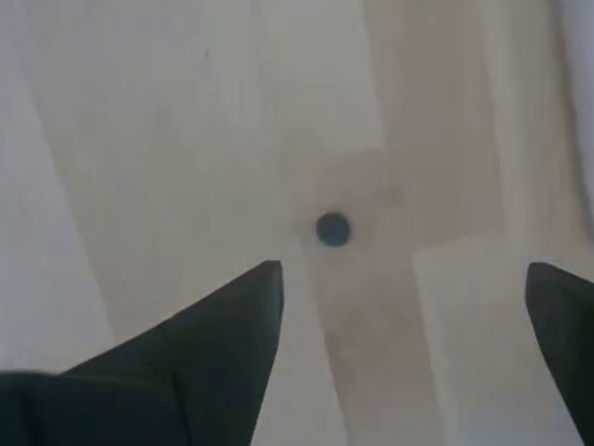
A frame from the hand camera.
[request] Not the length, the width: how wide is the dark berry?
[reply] 1.5 centimeters
